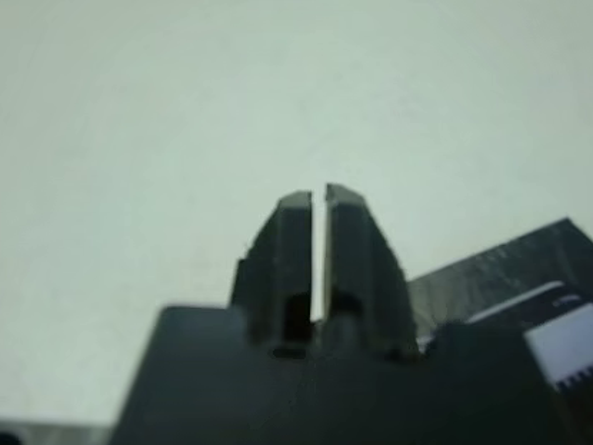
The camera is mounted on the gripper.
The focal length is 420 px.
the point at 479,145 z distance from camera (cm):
18.1
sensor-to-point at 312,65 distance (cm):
24.6
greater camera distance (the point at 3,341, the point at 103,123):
point at 103,123
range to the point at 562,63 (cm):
21.4
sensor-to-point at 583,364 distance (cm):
9.5
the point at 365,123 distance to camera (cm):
20.2
